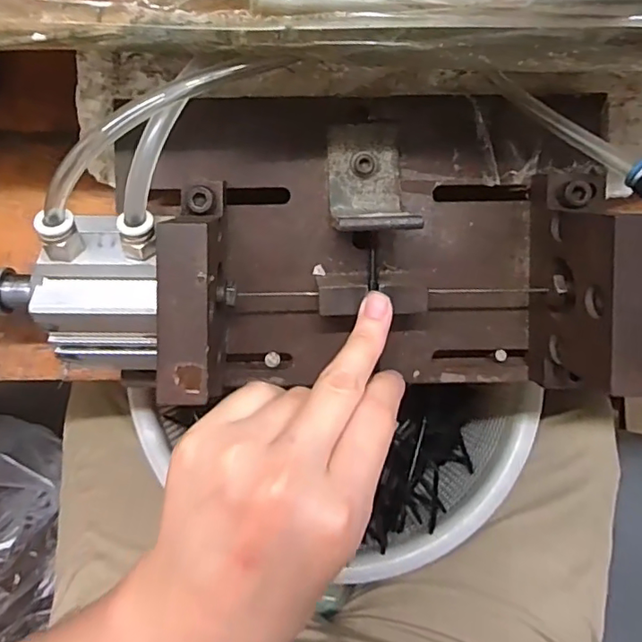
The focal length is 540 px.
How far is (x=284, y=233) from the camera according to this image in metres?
0.269

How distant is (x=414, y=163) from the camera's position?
0.265 meters

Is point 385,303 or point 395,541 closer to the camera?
point 385,303

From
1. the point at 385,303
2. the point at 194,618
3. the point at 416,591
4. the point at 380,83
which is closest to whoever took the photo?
the point at 194,618

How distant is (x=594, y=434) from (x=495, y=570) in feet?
0.543

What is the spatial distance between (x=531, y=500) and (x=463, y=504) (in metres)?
0.054

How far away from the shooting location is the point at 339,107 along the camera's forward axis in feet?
0.835

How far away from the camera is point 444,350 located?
29.3 cm

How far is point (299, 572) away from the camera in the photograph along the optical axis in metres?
0.191

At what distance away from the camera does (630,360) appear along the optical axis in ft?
0.736

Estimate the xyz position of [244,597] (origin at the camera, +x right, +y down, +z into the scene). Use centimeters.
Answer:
(-2.6, 8.6, 19.5)

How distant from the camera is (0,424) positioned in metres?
0.600

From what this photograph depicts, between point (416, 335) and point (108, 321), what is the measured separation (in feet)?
0.499

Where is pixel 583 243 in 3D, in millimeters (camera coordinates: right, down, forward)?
(110, -36, 234)

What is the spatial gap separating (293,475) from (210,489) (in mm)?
31

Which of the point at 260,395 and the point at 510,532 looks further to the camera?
the point at 510,532

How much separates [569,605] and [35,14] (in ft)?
1.698

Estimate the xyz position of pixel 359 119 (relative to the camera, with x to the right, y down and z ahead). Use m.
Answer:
(0.019, -0.103, 0.258)

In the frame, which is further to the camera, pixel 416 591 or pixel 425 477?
pixel 425 477

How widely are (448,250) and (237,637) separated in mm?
185

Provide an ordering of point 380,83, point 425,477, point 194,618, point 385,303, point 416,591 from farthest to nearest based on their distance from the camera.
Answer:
point 425,477, point 416,591, point 380,83, point 385,303, point 194,618

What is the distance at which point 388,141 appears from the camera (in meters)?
0.257

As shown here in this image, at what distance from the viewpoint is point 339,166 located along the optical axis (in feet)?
0.848
